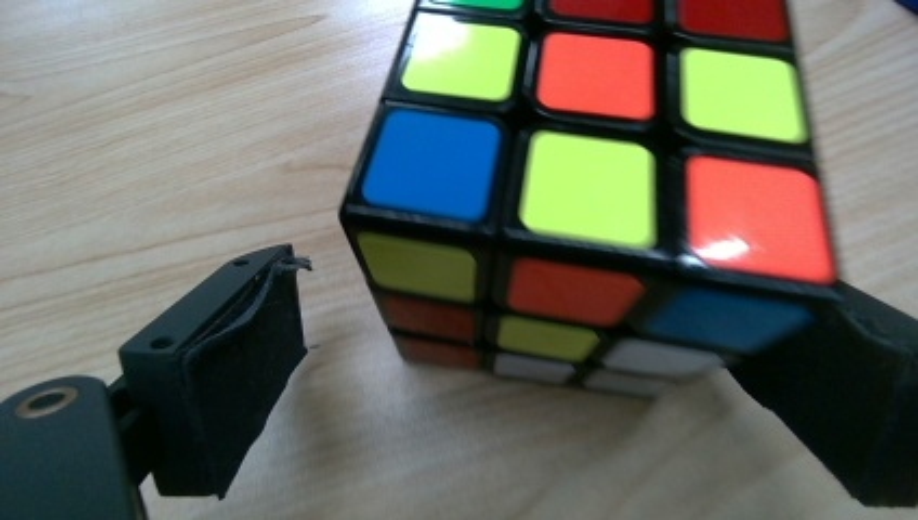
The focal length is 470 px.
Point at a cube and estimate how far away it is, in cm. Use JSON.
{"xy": [592, 196], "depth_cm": 5.1}
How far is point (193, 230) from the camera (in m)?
0.120
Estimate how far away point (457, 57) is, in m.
0.060
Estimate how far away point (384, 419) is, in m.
0.099
